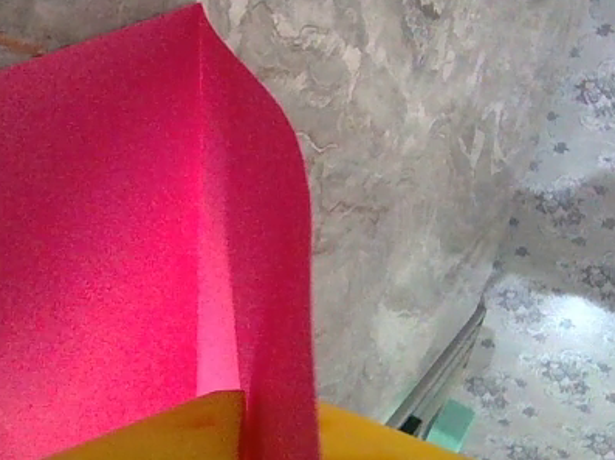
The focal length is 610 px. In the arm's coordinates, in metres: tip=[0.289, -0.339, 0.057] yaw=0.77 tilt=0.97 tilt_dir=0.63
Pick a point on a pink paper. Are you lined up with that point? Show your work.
Pink paper: at (5, 267)
Going straight down, the gripper lands at: (93, 329)
Gap right in the image ~ -0.012 m
Gap up in the image ~ 0.022 m
Image right, in the arm's axes = (cos(yaw), sin(yaw)) = (cos(0.77), sin(0.77)) = (0.718, 0.696)
Image up, in the arm's axes = (-sin(yaw), cos(yaw)) = (-0.696, 0.718)
Move = gap right * image right + gap up * image up = -0.012 * (0.718, 0.696) + 0.022 * (-0.696, 0.718) = (-0.024, 0.007) m
Goal = tip + move = (0.289, -0.339) + (-0.024, 0.007) = (0.265, -0.332) m
Length of the move = sqrt((-0.024)**2 + 0.007**2) = 0.025 m
Lined up (within 0.02 m)? 0.025 >= 0.02, so no
